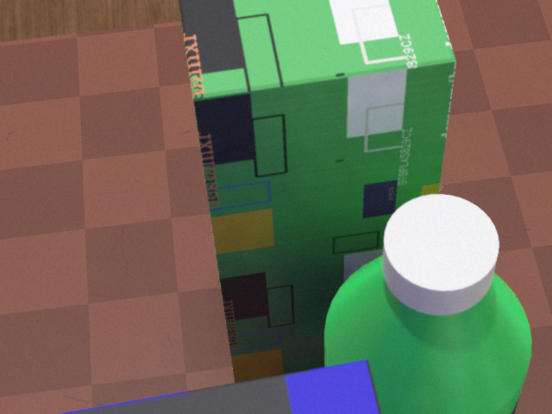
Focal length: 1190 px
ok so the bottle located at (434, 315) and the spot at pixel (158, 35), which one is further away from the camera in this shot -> The spot at pixel (158, 35)
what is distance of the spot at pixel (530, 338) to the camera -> 13.9 inches
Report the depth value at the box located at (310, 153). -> 13.7 inches
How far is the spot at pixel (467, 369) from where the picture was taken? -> 13.0 inches
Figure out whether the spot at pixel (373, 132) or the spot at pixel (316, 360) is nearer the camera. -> The spot at pixel (373, 132)
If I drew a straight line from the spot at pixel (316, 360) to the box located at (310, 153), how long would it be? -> 5.2 inches
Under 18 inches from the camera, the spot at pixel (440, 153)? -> Yep
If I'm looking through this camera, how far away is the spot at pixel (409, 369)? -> 13.0 inches
